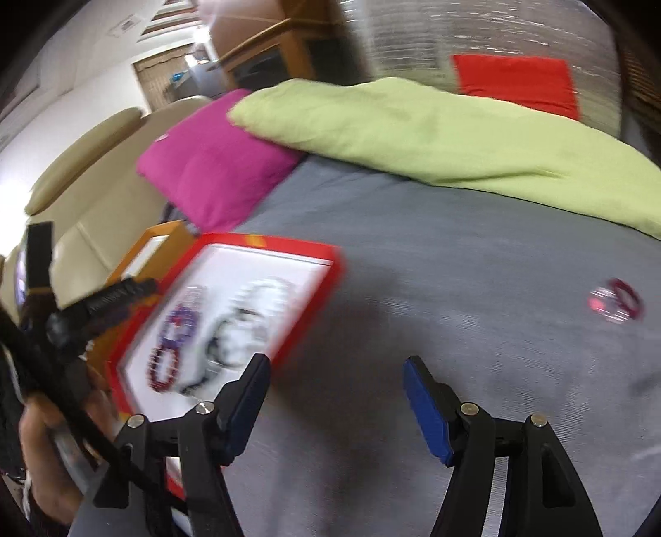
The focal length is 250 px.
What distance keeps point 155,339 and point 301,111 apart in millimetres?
398

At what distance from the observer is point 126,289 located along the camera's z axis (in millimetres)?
147

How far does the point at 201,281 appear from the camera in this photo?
317mm

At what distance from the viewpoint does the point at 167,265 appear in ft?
1.16

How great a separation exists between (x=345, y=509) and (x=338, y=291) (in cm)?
18.8

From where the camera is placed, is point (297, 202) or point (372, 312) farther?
point (297, 202)

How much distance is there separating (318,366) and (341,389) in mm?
28

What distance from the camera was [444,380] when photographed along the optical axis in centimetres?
16.0

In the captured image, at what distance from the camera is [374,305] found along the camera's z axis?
22.2 centimetres

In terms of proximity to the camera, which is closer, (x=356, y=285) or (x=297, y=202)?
(x=356, y=285)

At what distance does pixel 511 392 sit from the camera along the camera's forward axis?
0.442ft

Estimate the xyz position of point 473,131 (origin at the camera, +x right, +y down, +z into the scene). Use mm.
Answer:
(199, -229, 270)

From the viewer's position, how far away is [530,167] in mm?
233

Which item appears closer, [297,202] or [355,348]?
[355,348]

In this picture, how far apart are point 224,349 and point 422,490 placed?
20.3cm

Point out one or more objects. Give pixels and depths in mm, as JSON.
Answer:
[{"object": "grey blanket", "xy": [455, 269], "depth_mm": 220}, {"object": "tray", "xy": [331, 256], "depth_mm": 234}]

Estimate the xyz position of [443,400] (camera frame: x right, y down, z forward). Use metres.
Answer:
(0.039, 0.039, 0.080)

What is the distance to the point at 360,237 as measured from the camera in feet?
0.94
